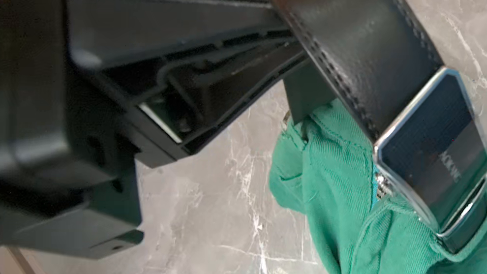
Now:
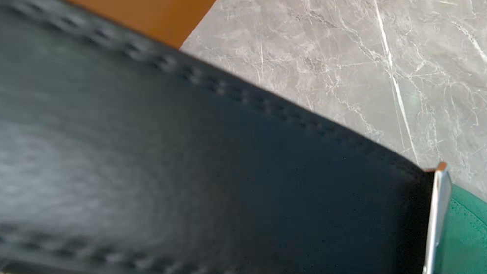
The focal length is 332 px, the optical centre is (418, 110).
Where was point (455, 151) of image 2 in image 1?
hidden
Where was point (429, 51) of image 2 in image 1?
hidden
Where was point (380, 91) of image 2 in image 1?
hidden
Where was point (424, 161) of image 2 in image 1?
hidden
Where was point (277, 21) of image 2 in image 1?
out of view
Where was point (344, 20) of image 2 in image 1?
hidden
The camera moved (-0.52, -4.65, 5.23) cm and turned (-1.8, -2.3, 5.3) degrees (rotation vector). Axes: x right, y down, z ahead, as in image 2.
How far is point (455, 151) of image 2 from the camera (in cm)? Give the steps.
Same point in image 1: hidden, so can't triangulate
Estimated depth ≈ 39.3 cm
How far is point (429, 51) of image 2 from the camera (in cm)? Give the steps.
Same point in image 1: hidden, so can't triangulate
Estimated depth ≈ 45.7 cm
